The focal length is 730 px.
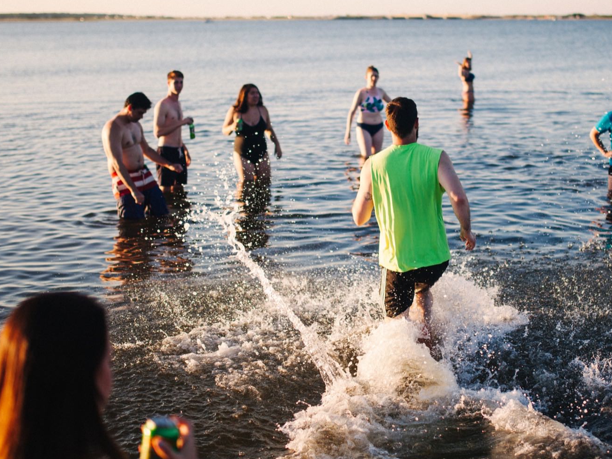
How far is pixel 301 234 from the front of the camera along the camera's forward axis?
11479 mm

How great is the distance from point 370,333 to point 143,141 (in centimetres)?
588

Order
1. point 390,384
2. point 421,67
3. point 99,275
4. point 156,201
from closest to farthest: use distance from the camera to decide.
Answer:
1. point 390,384
2. point 99,275
3. point 156,201
4. point 421,67

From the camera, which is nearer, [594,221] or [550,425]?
[550,425]

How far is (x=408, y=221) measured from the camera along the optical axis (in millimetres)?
5651

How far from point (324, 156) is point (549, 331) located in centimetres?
1162

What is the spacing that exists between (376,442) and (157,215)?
7.53 meters

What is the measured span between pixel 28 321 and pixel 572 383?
519cm

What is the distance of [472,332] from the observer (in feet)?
23.8

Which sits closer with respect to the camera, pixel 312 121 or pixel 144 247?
pixel 144 247

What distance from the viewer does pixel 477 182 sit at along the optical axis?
14570mm

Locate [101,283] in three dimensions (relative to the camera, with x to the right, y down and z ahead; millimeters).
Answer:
(-2549, 673, 9712)

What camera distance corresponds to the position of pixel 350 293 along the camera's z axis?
8.63 meters

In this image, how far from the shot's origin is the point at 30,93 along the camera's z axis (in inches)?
1435

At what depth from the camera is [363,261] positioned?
994cm

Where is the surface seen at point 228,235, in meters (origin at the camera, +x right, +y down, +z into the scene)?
(-1.17, 0.09, 11.57)

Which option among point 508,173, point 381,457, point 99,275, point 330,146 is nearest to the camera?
point 381,457

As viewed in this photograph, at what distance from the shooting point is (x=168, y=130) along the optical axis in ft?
42.4

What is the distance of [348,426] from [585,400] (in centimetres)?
198

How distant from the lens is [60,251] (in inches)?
442

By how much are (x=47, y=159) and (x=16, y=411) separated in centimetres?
1803

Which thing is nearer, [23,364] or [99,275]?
[23,364]

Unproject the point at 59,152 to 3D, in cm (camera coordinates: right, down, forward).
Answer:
(-633, -203, 2001)
